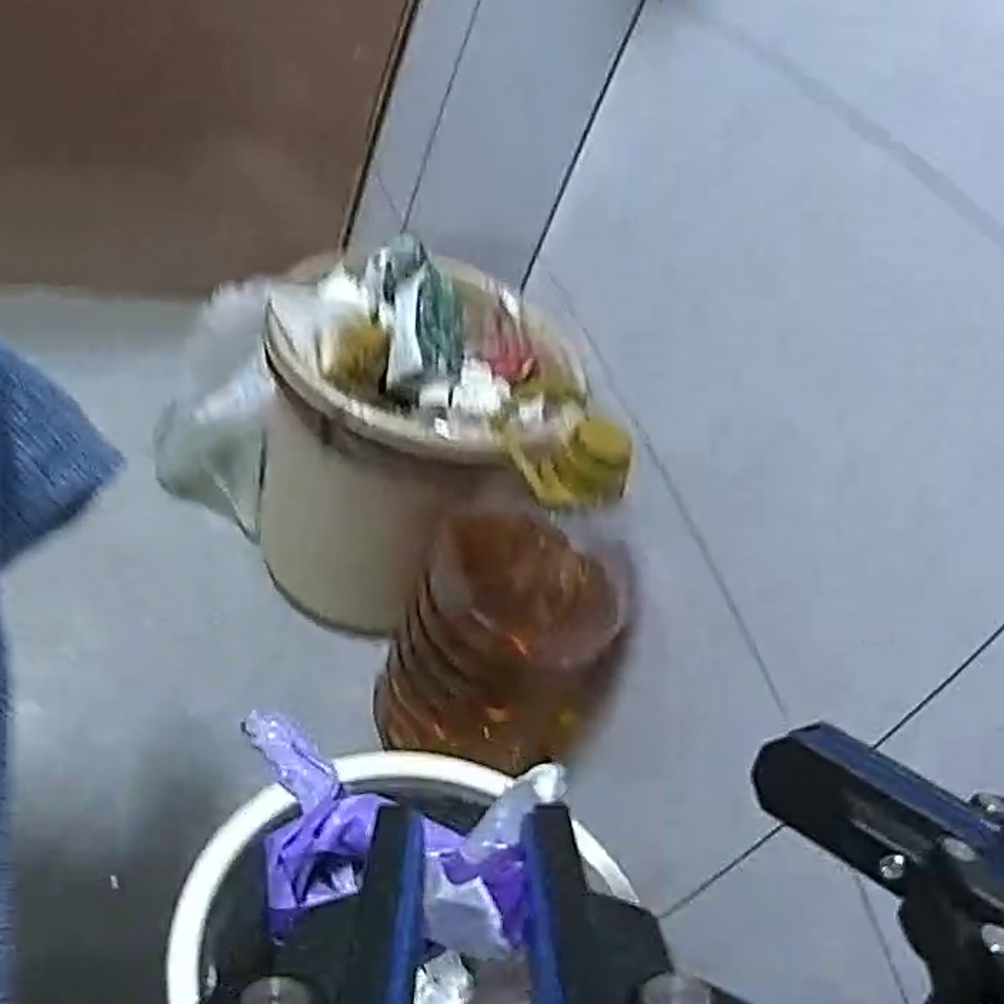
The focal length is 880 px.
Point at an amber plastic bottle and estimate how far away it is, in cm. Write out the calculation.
Pixel: (499, 660)
Edges: (430, 554), (623, 634)
Apparent size = sqrt((623 - 430)^2 + (634 - 554)^2) = 209 px
Actual size: about 15.6 cm
Distance from the camera = focal length * actual size / apparent size = 880 * 15.6 / 209 = 65.7 cm
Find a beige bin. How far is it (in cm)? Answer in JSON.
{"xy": [356, 493], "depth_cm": 68.4}
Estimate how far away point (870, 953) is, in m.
0.435
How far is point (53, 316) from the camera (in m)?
0.916
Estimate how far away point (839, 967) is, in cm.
45.6
